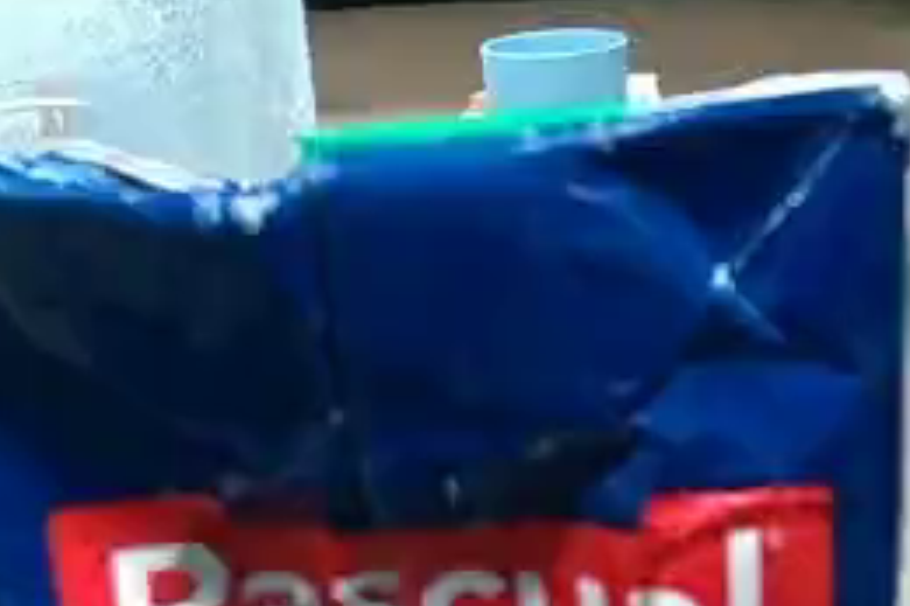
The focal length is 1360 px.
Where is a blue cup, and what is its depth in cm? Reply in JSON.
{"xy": [561, 64], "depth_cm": 68.8}
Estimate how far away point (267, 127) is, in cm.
26.7
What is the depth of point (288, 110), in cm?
27.3
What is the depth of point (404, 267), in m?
0.077
